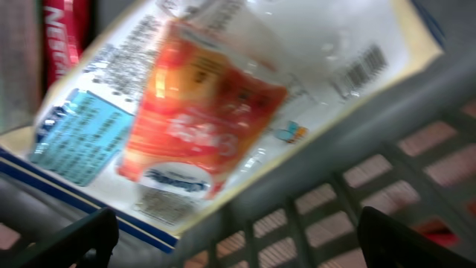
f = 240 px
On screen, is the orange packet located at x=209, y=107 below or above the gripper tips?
above

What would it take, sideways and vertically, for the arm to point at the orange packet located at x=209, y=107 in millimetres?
11 mm to the left, 39 mm up

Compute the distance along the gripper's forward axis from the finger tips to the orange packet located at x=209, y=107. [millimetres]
22 mm

